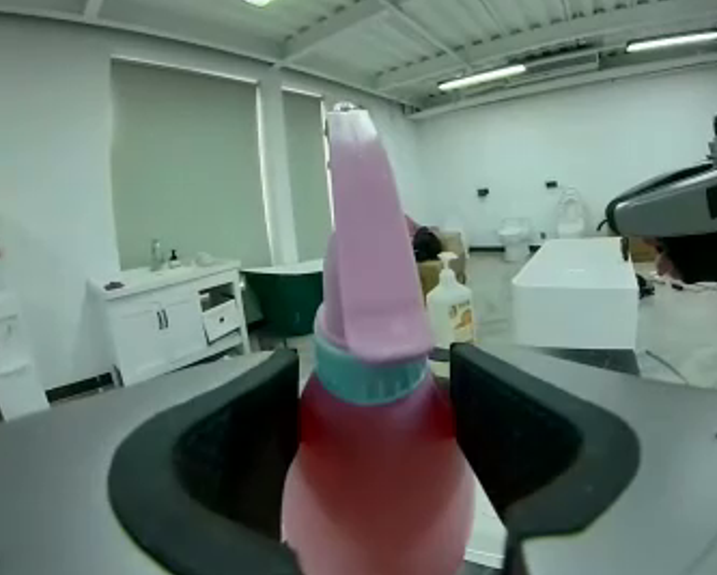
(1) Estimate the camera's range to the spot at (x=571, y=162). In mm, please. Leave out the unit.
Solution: 3943
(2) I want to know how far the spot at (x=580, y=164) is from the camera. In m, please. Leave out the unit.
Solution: 3.882
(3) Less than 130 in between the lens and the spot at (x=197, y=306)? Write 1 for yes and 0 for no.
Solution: 1
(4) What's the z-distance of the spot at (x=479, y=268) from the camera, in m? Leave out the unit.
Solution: 4.429
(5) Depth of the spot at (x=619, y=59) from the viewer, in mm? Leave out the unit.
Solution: 2854
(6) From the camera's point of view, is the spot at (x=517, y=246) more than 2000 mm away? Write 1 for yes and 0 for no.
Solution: 1
